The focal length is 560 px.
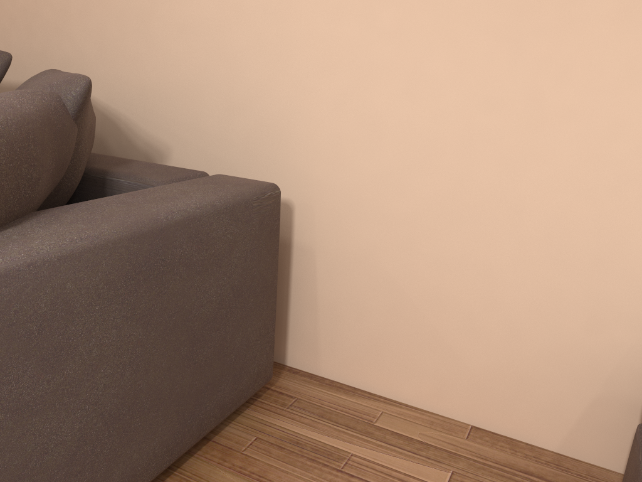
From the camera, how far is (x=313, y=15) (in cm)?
179

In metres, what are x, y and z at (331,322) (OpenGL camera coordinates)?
(0.04, -0.30, -2.02)

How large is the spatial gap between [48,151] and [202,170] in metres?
0.90

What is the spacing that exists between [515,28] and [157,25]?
1287 millimetres

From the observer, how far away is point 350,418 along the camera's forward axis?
6.08 ft

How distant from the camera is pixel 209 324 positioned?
59.7 inches

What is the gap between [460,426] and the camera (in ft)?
6.08

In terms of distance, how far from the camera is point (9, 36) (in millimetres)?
2444

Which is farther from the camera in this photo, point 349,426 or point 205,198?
point 349,426

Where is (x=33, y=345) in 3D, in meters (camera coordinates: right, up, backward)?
(-0.53, -0.19, -1.02)

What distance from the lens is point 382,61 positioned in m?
1.72

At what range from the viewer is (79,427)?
3.80 ft

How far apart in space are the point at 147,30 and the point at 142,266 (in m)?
1.24

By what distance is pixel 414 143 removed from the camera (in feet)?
5.69

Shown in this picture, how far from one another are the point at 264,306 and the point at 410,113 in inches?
29.8

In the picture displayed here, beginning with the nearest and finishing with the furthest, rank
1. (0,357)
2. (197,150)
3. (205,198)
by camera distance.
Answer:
(0,357) < (205,198) < (197,150)

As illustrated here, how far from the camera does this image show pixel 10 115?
109cm

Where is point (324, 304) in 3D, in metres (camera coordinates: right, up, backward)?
(0.01, -0.23, -2.02)

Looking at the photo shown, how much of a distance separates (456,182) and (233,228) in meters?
0.69

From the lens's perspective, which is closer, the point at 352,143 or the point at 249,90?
the point at 352,143

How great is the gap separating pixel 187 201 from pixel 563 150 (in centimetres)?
103

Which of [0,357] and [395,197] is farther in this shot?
[395,197]

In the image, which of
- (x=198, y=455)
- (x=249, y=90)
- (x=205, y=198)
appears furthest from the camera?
(x=249, y=90)
